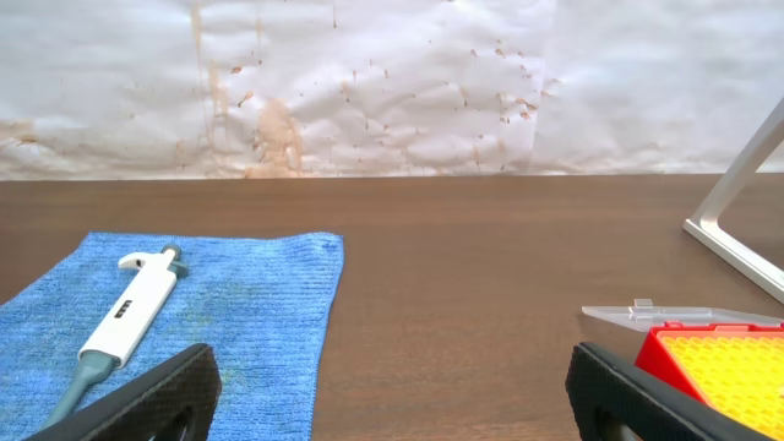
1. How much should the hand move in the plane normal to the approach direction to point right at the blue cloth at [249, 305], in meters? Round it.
Aligning the claw with the blue cloth at [249, 305] in the end effector's frame takes 0.14 m to the left and 0.15 m down.
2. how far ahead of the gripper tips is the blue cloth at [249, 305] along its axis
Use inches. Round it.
The blue cloth at [249, 305] lies ahead of the gripper tips, along the gripper axis, by 8 in.
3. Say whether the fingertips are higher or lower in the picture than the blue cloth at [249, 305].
In the picture, the fingertips appear lower than the blue cloth at [249, 305].
